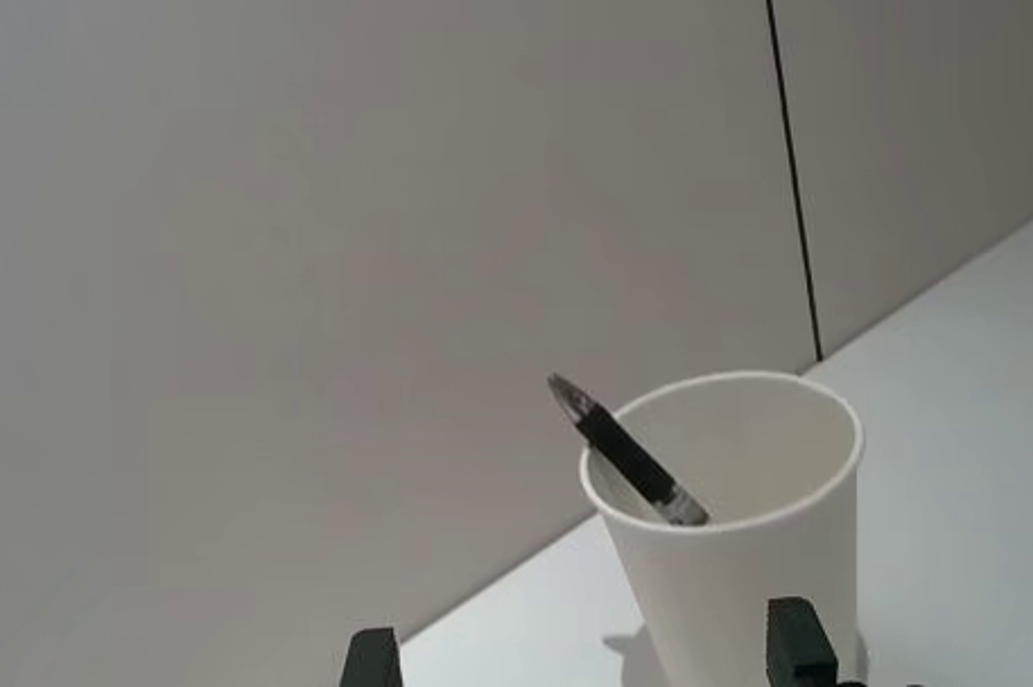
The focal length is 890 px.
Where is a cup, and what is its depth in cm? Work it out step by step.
Pixel: (726, 566)
Edges: (622, 568), (855, 568)
Apparent size = 855 - 622 = 233 px
Actual size ≈ 7.1 cm
Distance = focal length * actual size / apparent size = 890 * 7.1 / 233 = 27.1 cm
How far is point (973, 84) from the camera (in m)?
0.57
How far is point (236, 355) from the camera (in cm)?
34.0
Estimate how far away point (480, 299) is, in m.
0.40
